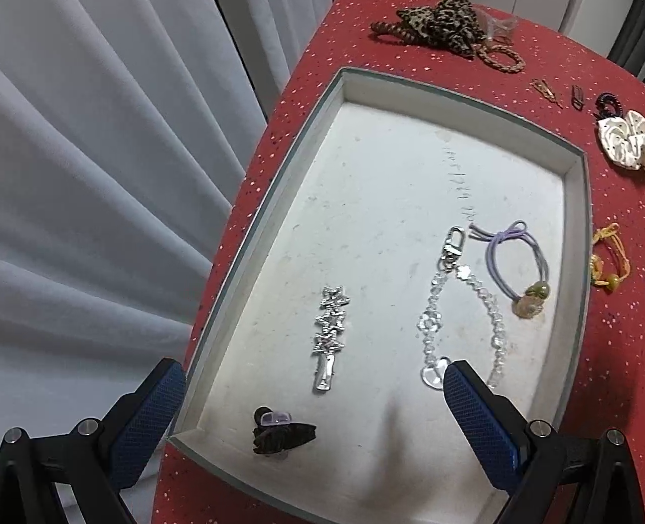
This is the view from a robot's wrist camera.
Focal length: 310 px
The estimated depth of the spot at (208, 489) from the camera is 16 centimeters.
The estimated depth of the spot at (412, 463) from the camera is 15 centimeters.
How much farther the spot at (192, 238) is than the spot at (292, 383) from the camera: 28 centimeters.
Of the spot at (282, 26) and the spot at (370, 181), the one nearer the lens is the spot at (370, 181).
The distance between the camera and the spot at (129, 462) comes out to 6 centimeters.
